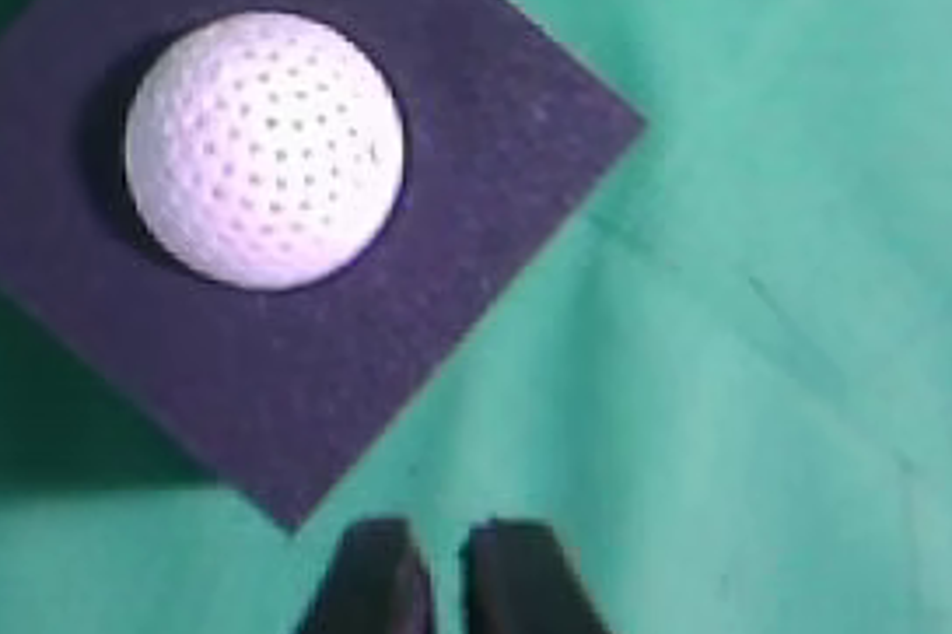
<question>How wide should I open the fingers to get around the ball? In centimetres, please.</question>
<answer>4.0 cm.</answer>
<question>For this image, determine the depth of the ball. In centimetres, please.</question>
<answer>23.9 cm.</answer>
